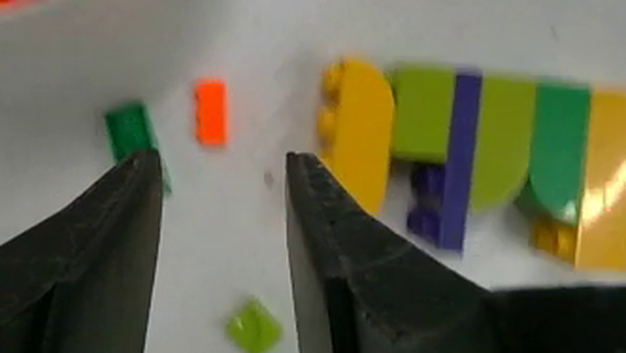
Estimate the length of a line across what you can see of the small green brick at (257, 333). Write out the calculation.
True size ≈ 1.8 cm
Edges: (236, 312), (272, 348)
Size in pixels = √((272 - 236)² + (348 - 312)²) = 51 px
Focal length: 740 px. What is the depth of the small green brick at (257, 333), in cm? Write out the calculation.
Distance = focal length × true size / size in pixels = 740 × 1.8 / 51 = 26.1 cm
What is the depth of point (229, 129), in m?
0.28
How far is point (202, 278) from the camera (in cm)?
27.9
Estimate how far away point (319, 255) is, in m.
0.09
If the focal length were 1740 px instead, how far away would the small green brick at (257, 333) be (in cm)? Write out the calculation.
Distance = focal length × true size / size in pixels = 1740 × 1.8 / 51 = 61.4 cm
